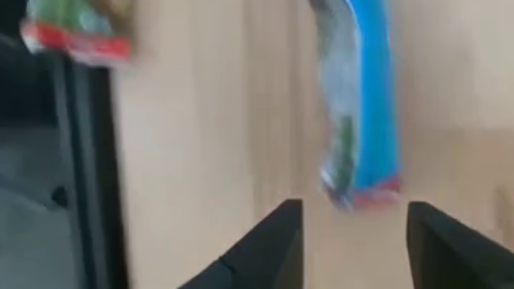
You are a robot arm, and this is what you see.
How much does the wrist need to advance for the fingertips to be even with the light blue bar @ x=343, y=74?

About 2.3 in.

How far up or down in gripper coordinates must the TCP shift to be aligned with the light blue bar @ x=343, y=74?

0.9 in up.

